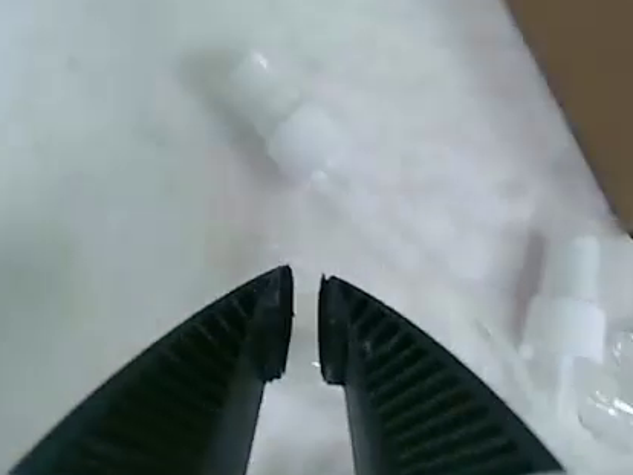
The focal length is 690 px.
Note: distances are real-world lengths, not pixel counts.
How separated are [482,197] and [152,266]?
109 millimetres

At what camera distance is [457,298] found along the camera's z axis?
0.700 feet

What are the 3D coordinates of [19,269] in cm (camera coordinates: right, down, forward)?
(-7.6, 0.8, 18.1)

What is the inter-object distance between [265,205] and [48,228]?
2.34 inches

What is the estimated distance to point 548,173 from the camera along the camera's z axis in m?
0.238

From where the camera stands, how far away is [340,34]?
9.16 inches

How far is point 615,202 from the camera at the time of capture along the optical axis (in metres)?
0.232

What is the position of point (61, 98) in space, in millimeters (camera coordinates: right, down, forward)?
(-73, -40, 198)

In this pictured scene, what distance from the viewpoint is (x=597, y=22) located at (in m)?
0.211

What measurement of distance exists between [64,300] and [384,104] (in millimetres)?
116

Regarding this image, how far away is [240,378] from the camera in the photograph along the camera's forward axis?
0.110 metres

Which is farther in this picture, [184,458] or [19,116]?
[19,116]

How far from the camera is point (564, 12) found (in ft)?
0.729

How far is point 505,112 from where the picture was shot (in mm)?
241

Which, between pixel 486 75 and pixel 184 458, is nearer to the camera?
pixel 184 458

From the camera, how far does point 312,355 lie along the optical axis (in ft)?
0.639

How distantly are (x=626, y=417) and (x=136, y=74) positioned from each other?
184mm

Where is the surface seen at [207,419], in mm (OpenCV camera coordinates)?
(-15, 25, 97)

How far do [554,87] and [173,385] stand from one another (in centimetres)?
18.7

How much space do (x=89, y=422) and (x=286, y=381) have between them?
0.330 ft
